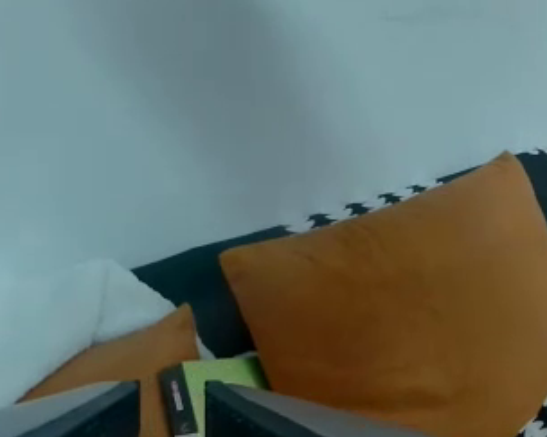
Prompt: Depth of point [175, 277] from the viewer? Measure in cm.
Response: 36.0

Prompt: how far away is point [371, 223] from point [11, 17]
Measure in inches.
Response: 22.1

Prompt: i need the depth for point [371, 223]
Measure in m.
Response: 0.345

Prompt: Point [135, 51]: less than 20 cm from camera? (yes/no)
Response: No.

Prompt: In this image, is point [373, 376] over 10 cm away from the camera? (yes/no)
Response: Yes.

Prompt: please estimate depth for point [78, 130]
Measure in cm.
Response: 30.4

